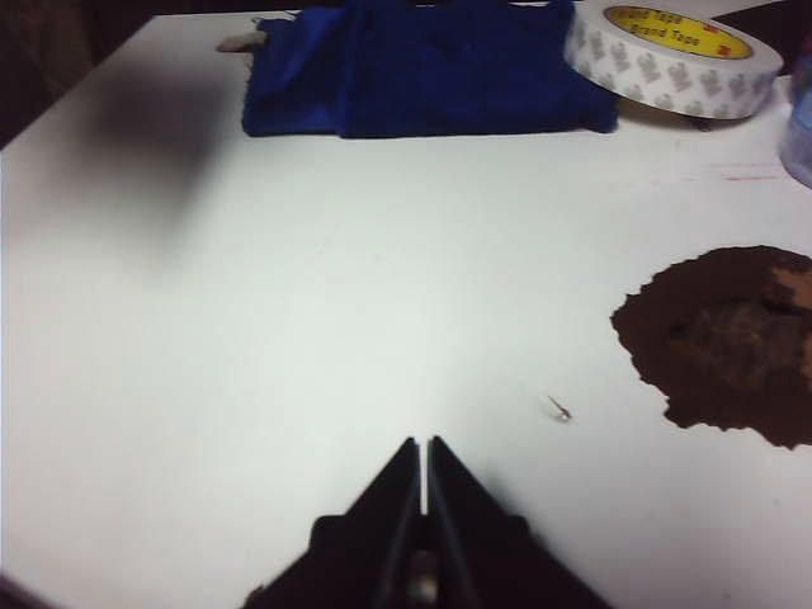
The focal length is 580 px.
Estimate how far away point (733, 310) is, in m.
0.21
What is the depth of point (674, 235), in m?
0.25
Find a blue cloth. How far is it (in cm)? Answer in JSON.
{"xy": [425, 66], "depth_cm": 33.4}
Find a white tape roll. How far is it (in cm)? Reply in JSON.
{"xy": [673, 53], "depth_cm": 28.8}
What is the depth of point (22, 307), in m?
0.22
